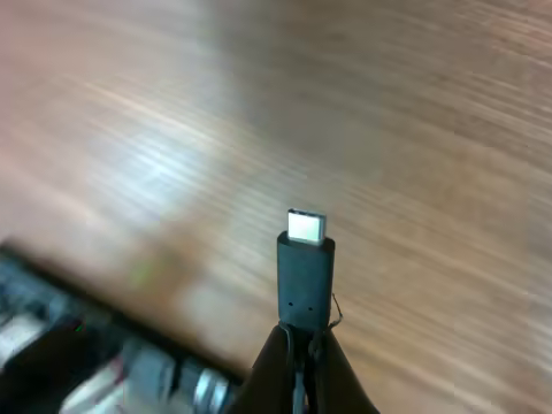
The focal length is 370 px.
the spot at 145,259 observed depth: 13.5 inches.
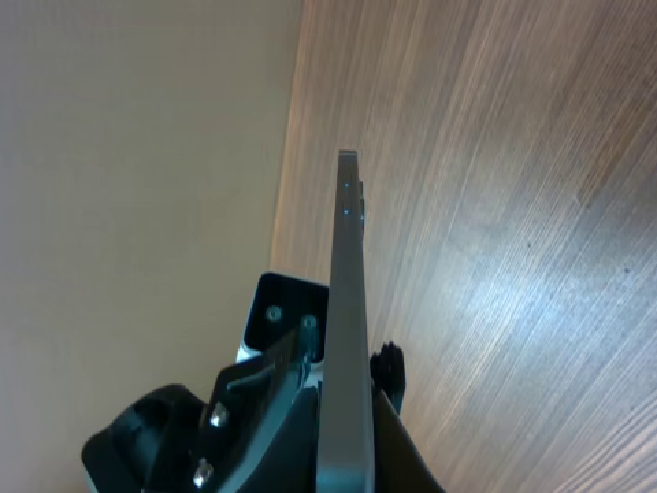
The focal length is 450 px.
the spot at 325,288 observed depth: 9.3 inches.
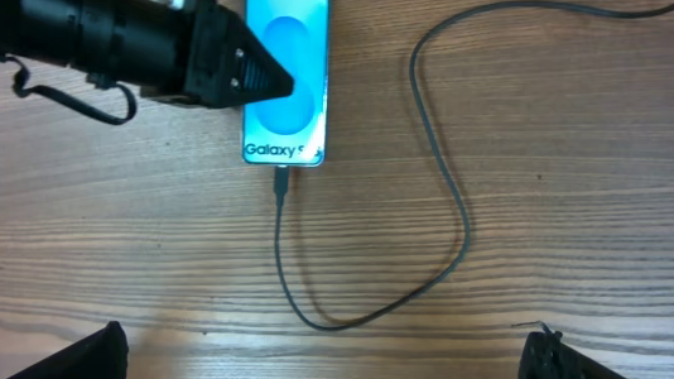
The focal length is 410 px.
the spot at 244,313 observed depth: 15.6 inches.
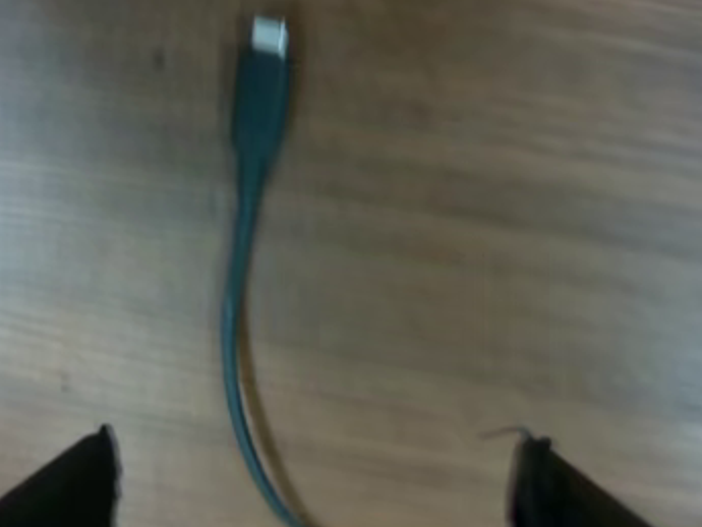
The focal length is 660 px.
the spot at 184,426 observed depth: 7.7 inches.
